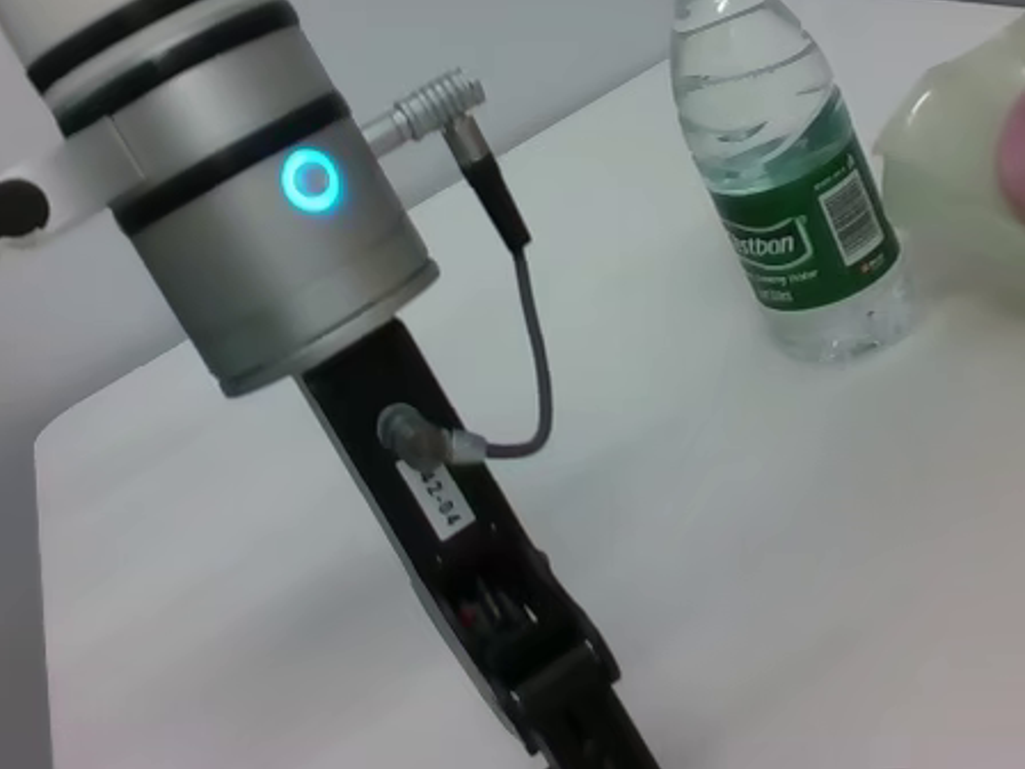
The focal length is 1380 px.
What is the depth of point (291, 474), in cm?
66.5
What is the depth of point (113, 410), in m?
0.843
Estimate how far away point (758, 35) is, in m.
0.497
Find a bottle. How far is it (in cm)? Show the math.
Pixel: (765, 115)
Opposite edges: (696, 166), (845, 107)
Apparent span = √((845 - 696)² + (166 - 107)²) = 160 px
Actual span ≈ 5.8 cm
Distance = focal length · actual span / apparent span = 1380 · 5.8 / 160 = 50.0 cm
